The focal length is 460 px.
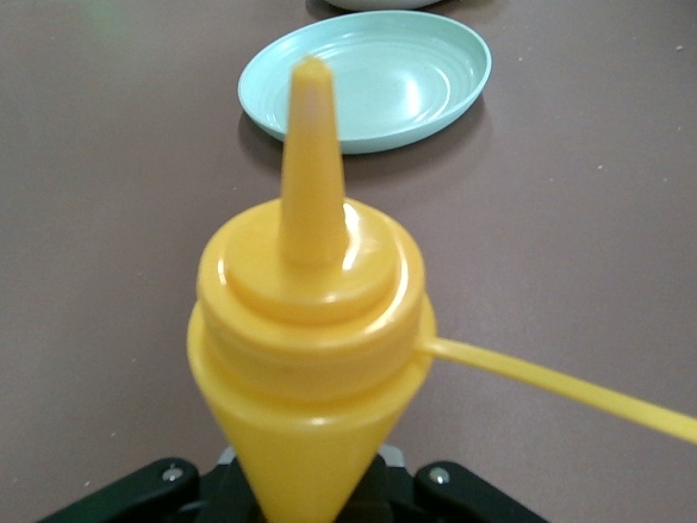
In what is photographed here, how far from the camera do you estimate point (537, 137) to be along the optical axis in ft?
1.048

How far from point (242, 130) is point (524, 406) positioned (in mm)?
292

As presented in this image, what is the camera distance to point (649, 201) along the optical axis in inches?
10.58

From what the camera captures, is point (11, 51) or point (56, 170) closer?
point (56, 170)

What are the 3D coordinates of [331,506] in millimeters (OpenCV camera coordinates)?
(-3, 51, 96)

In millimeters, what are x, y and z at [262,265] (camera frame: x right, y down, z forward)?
(-13, 1, 72)

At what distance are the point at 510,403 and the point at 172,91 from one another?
0.397 m

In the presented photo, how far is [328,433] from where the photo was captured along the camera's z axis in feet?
0.250

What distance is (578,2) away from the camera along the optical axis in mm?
442

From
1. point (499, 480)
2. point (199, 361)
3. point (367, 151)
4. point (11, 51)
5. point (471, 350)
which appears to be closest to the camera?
point (199, 361)

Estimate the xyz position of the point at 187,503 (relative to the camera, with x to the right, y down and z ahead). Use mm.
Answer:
(-37, 56, 107)

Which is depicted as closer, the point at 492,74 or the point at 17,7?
the point at 492,74

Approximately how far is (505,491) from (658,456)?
0.063 meters

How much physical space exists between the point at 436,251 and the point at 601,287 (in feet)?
0.287

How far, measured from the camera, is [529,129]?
12.85 inches

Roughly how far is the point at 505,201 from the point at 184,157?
0.792 feet

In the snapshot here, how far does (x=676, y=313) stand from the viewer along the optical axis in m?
0.221

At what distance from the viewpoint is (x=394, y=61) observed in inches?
15.75

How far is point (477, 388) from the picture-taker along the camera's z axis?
21.0 centimetres

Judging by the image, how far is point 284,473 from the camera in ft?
0.286

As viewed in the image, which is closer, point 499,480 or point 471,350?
point 499,480

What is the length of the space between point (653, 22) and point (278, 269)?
0.483 m

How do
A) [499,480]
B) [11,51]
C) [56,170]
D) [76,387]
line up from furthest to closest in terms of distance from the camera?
[11,51] → [56,170] → [76,387] → [499,480]
